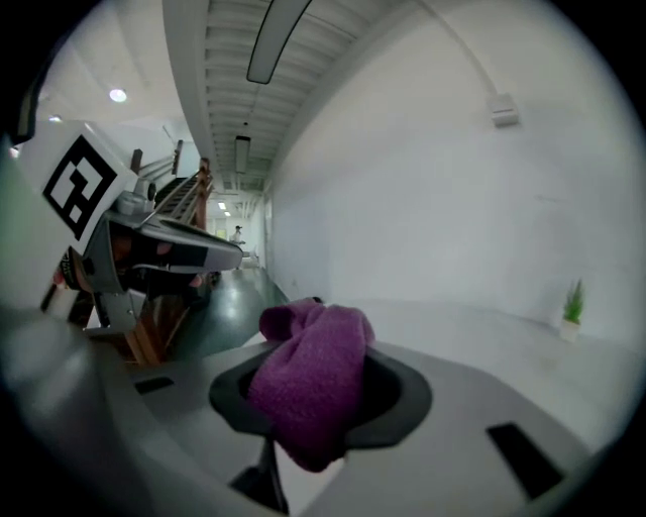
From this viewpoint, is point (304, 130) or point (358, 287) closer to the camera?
point (358, 287)

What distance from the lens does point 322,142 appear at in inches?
39.94

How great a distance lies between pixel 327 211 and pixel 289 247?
0.936 meters

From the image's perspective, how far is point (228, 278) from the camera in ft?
10.019

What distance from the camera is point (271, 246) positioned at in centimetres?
285.8

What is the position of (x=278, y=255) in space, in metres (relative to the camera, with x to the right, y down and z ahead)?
(-0.711, -0.085, 2.368)

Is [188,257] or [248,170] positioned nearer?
[188,257]

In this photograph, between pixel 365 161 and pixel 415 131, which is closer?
pixel 415 131

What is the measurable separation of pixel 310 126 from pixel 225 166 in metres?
2.588

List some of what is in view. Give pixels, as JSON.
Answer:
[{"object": "cloth", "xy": [309, 388]}]

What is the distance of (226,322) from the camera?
1.523 metres

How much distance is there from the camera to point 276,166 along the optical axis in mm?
2354

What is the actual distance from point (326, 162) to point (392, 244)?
800 millimetres

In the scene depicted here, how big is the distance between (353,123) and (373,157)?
1.047ft

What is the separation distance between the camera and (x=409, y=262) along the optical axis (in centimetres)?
53.6

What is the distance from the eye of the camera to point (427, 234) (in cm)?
46.5

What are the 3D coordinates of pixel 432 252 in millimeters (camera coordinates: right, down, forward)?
(373, -29, 454)

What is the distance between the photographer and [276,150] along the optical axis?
2.361 meters
